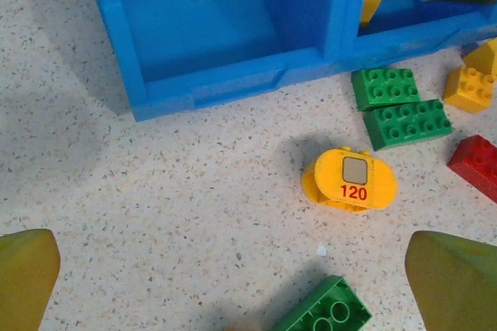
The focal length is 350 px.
If the image were flipped top-to-bottom, would the green lego at <330, 313> lie to the right or left of the yellow brick at <470, 87>? left
From the viewpoint of someone facing the lens, which side is the green lego at <330, 313> on when compared to the green brick at <407, 123>, right or left? right
If someone looks at this photo as it is, which side, left or right, should they search for the green brick at <407, 123>? right
When a scanner sweeps this picture from top to bottom, does it reach the yellow brick at <470, 87> earlier than the green lego at <330, 313>? yes
